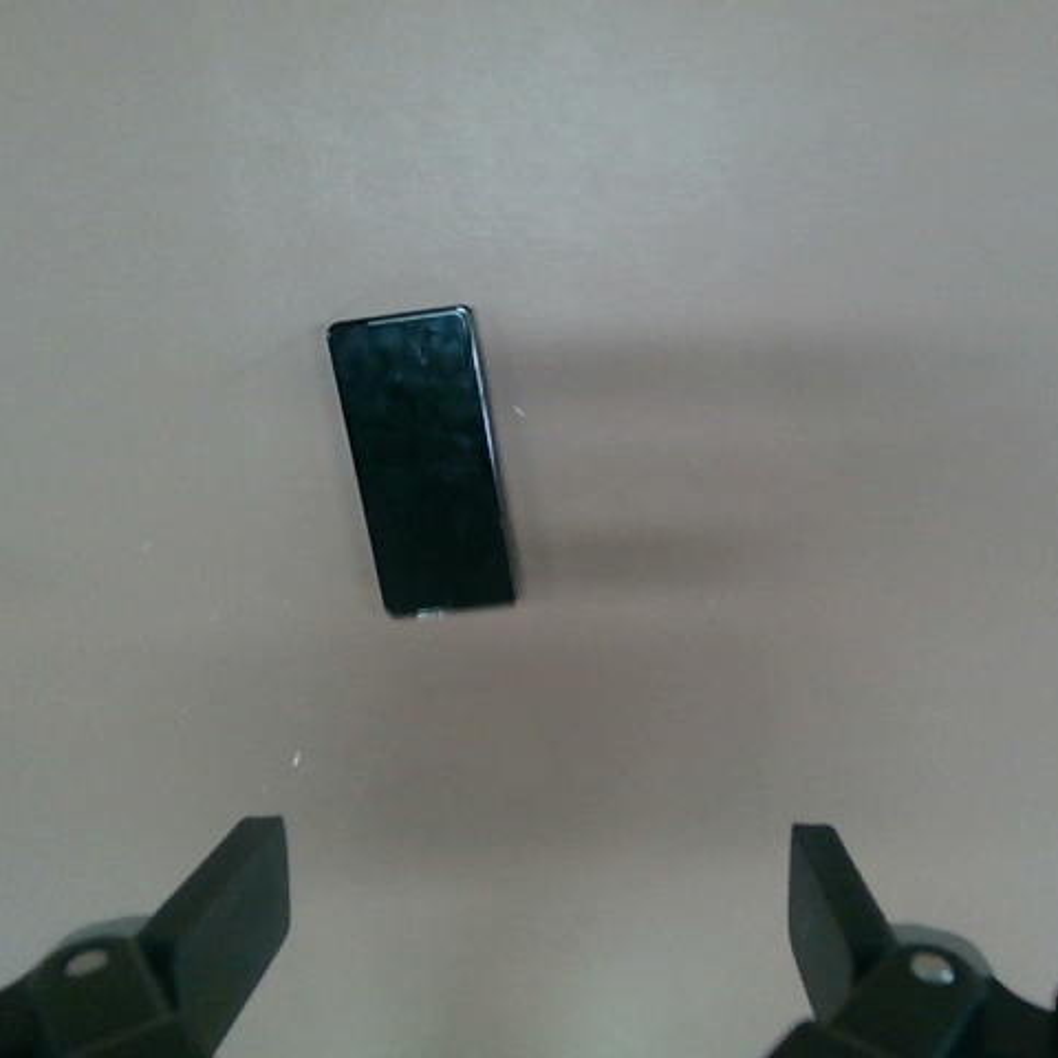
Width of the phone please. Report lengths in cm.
Approximately 7.2 centimetres
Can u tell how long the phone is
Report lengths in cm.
Approximately 15.8 centimetres
